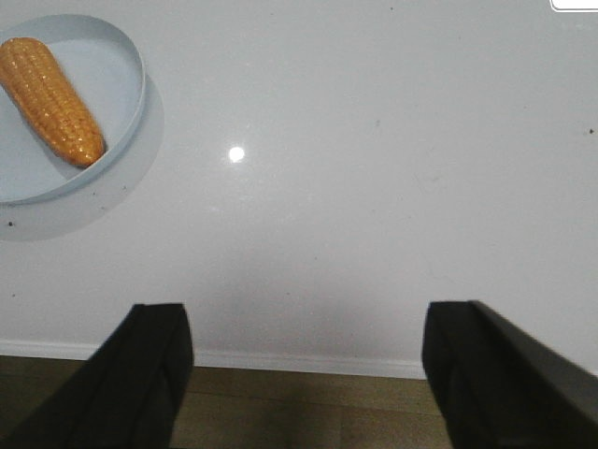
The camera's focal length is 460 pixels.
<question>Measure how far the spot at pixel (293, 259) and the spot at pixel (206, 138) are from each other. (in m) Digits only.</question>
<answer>0.125</answer>
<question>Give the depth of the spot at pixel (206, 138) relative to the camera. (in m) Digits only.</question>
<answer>0.365</answer>
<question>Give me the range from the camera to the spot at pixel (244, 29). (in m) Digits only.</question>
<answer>0.411</answer>
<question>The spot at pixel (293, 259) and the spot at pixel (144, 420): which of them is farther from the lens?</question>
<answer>spot at pixel (293, 259)</answer>
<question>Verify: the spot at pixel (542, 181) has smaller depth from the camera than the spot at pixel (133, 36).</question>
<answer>yes</answer>
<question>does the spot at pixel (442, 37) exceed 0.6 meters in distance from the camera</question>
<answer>no</answer>
